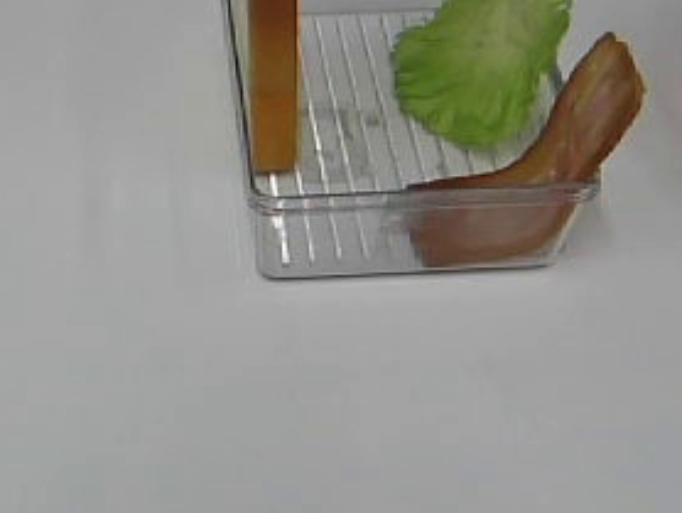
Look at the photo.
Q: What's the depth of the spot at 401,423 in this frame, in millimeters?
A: 441 mm
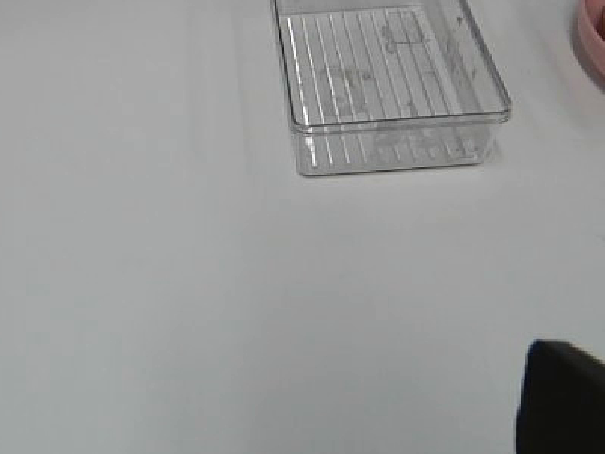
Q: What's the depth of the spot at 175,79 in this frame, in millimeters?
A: 538 mm
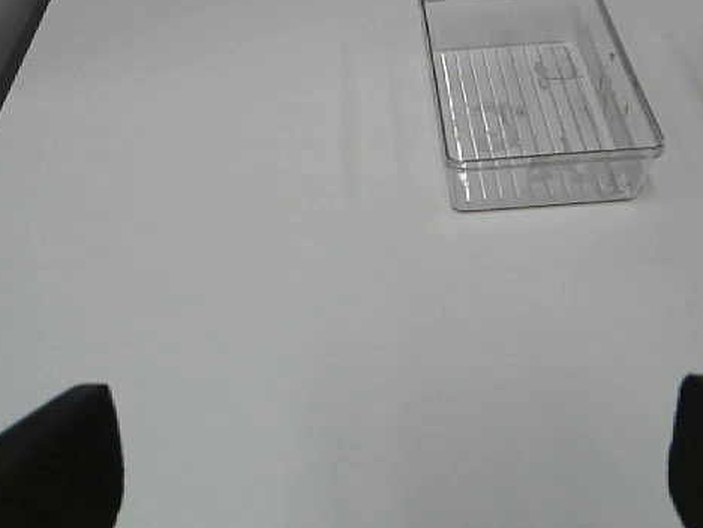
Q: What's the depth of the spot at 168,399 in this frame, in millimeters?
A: 407 mm
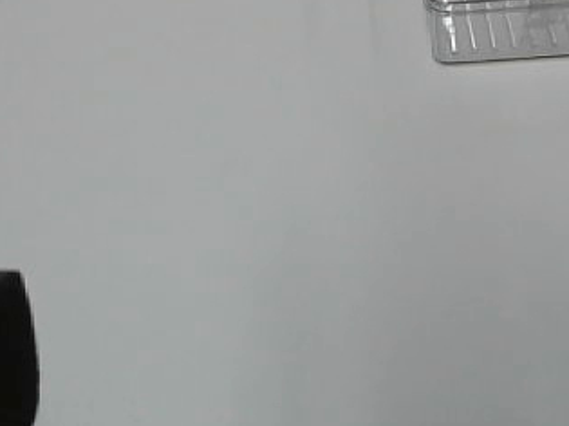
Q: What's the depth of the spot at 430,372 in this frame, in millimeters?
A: 376 mm
